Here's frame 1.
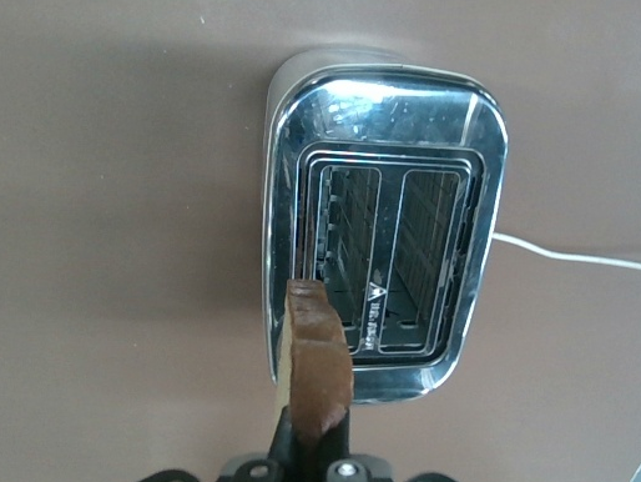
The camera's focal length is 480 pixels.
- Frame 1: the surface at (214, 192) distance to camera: 48.1 cm
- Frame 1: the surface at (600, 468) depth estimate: 72.8 cm
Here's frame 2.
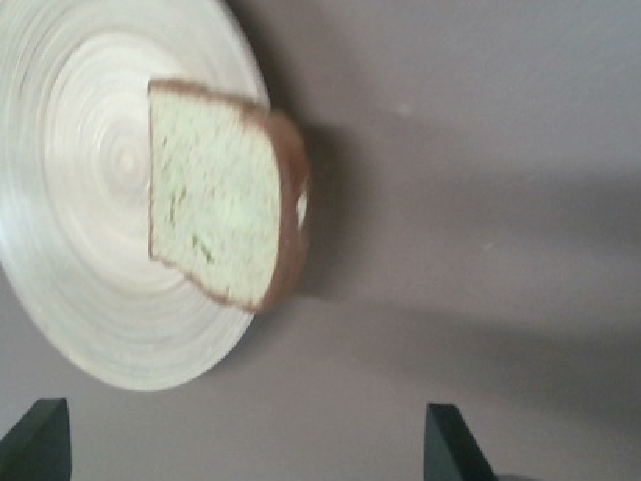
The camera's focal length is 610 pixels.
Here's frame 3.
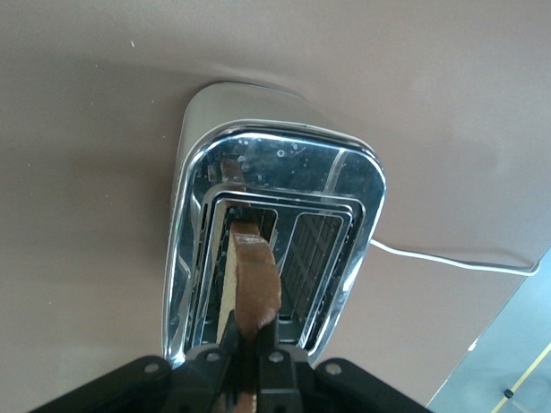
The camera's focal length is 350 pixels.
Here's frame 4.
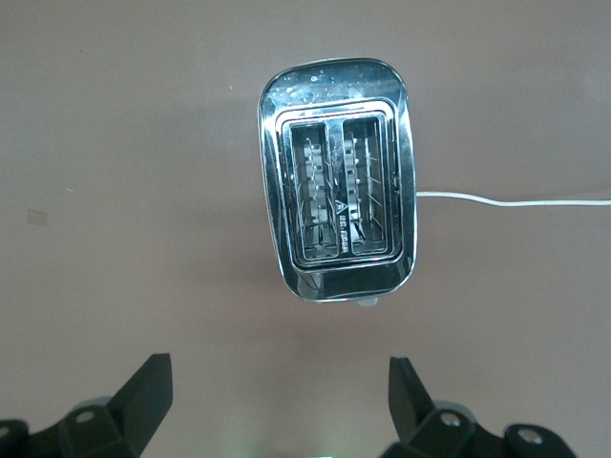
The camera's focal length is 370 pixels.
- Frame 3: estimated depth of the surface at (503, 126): 48.0 cm
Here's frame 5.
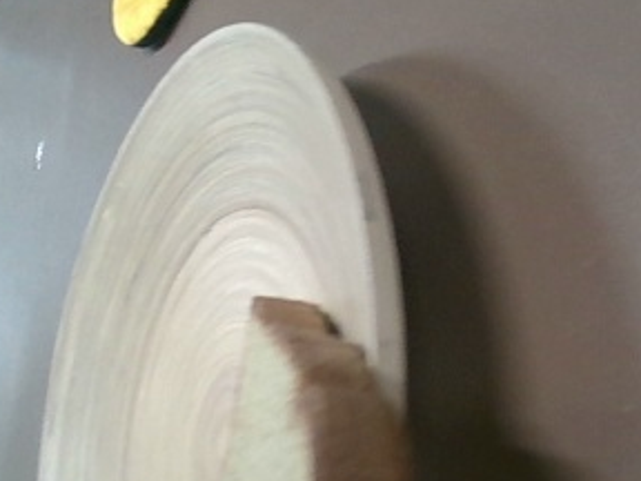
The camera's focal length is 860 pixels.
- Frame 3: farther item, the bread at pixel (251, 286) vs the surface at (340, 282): the surface at (340, 282)
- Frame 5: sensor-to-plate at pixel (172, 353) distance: 36.9 cm
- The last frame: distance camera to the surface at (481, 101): 24.9 cm
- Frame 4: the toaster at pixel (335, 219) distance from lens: 38.9 cm
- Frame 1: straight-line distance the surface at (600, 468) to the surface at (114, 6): 88.9 cm
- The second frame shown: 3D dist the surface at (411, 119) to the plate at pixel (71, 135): 25.9 cm
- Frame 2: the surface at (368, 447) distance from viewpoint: 36.3 cm
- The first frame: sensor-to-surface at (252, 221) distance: 49.7 cm
